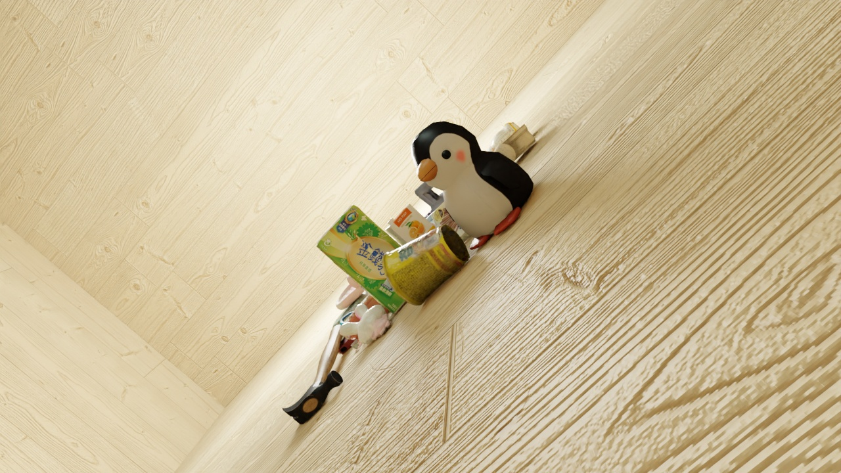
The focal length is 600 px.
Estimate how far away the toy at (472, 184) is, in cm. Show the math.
Edges: (431, 123), (510, 226)
Real size ≈ 19.5 cm
Apparent size = √((510 − 431)² + (226 − 123)²) = 130 px
Depth = focal length × real size ÷ apparent size = 600 × 19.5 ÷ 130 = 90.0 cm
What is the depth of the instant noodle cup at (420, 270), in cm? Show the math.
Edges: (393, 289), (456, 232)
Real size ≈ 13.0 cm
Apparent size = √((456 − 393)² + (289 − 232)²) = 85 px
Depth = focal length × real size ÷ apparent size = 600 × 13.0 ÷ 85 = 91.8 cm
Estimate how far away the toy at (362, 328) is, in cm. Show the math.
Edges: (343, 336), (386, 310)
Real size ≈ 9.0 cm
Apparent size = √((386 − 343)² + (336 − 310)²) = 50 px
Depth = focal length × real size ÷ apparent size = 600 × 9.0 ÷ 50 = 108.0 cm
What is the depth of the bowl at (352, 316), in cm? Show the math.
Edges: (363, 292), (343, 346)
Real size ≈ 13.9 cm
Apparent size = √((363 − 343)² + (346 − 292)²) = 58 px
Depth = focal length × real size ÷ apparent size = 600 × 13.9 ÷ 58 = 143.8 cm
